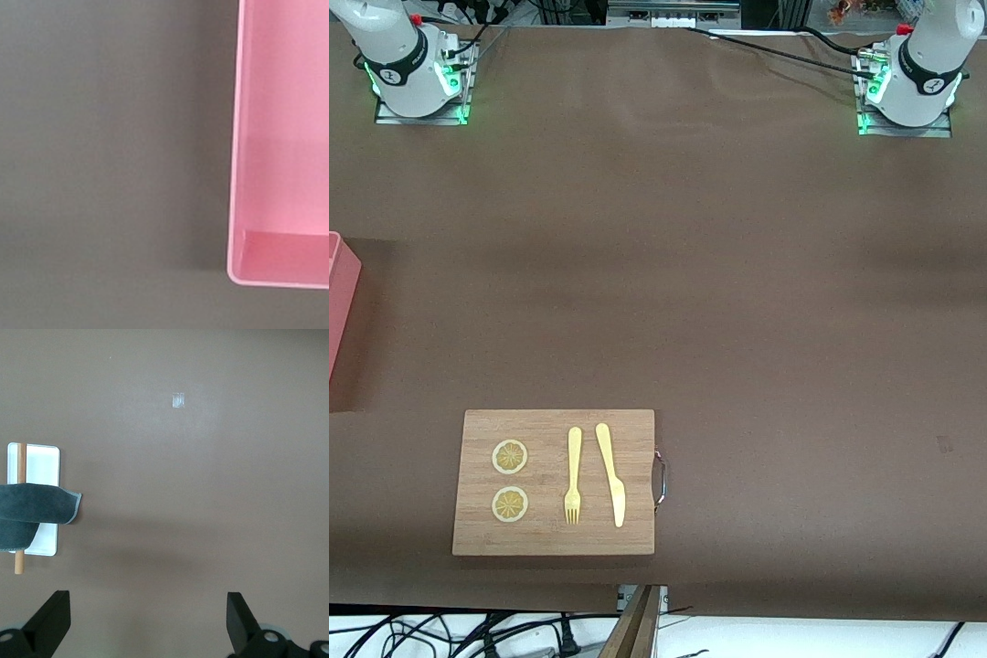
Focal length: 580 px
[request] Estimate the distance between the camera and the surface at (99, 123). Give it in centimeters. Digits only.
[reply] 59.7
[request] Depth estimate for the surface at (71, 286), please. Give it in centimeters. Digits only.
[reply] 65.0
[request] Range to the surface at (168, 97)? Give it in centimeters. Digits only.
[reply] 58.0
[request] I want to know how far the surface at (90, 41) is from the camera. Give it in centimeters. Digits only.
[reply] 57.5
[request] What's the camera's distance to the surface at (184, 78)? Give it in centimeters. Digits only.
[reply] 57.3
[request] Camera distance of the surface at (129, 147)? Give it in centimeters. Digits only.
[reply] 59.9
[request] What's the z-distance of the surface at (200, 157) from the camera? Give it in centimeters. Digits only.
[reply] 59.2
